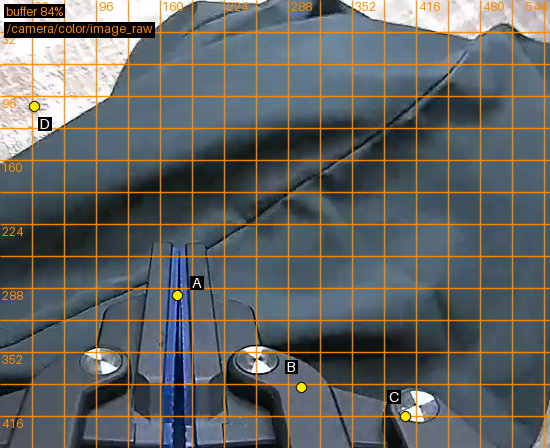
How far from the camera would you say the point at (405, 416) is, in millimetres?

76

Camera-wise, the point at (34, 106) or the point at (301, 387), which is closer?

point at (301, 387)

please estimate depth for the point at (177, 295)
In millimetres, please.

111

